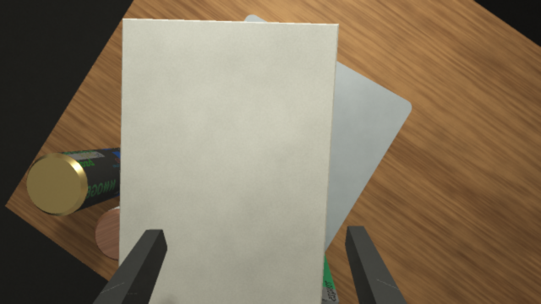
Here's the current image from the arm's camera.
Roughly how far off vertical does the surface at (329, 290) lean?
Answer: ~0°
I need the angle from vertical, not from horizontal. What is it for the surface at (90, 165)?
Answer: ~0°
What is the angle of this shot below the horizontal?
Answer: ~85°
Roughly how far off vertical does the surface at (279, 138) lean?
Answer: ~90°
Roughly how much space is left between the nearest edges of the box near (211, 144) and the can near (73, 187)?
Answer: ~11 cm
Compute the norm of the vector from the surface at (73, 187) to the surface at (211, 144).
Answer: ~23 cm
